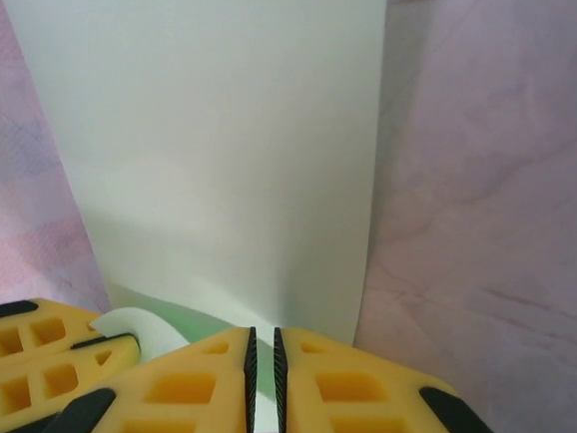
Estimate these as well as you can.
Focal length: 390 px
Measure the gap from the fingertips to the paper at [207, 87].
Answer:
62 millimetres
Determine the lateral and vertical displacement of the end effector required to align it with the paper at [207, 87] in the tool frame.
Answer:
left by 13 millimetres and up by 56 millimetres
